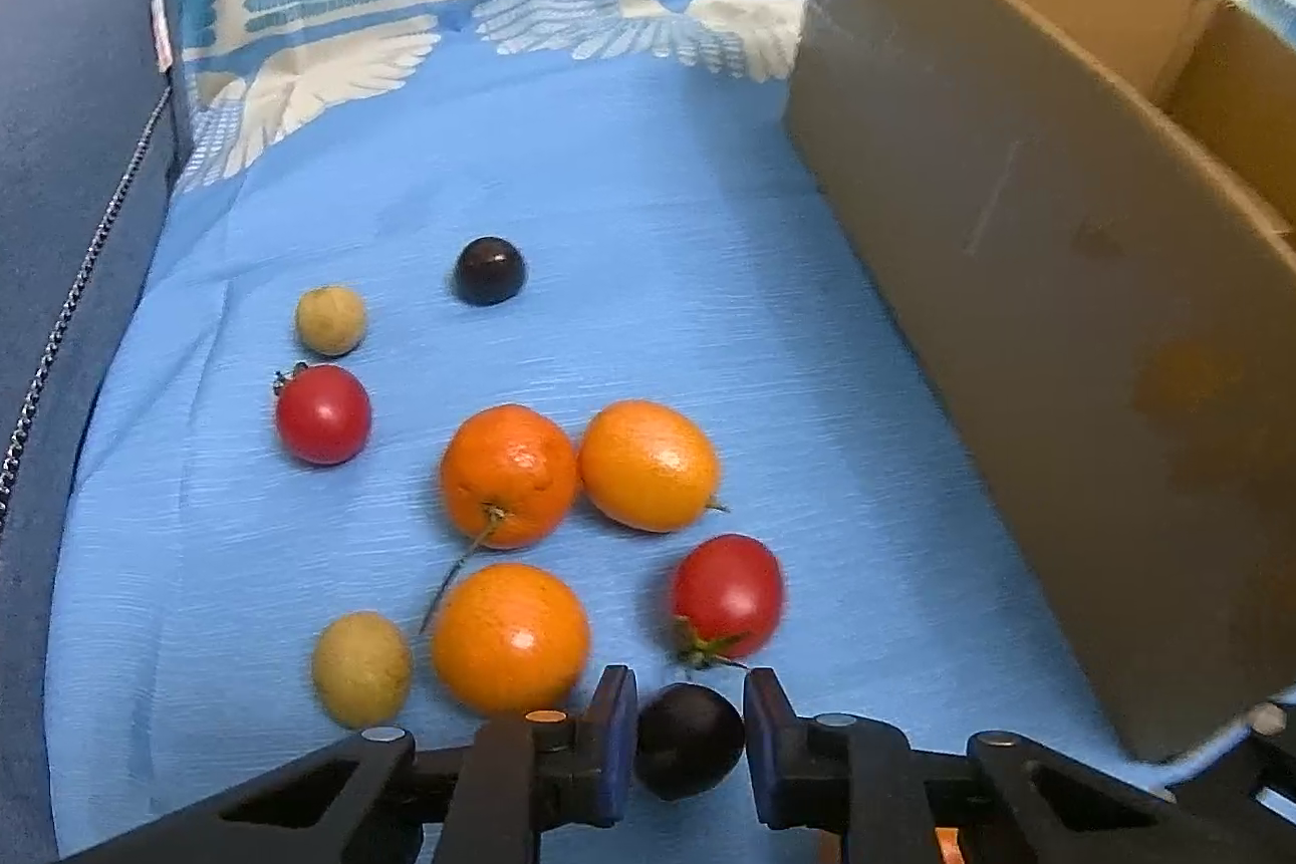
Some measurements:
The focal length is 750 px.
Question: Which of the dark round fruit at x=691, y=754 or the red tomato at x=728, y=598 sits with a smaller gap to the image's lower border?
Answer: the dark round fruit

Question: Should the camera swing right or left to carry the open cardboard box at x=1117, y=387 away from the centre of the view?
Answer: left

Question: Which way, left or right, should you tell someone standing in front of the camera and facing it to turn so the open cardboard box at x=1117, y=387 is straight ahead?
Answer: left

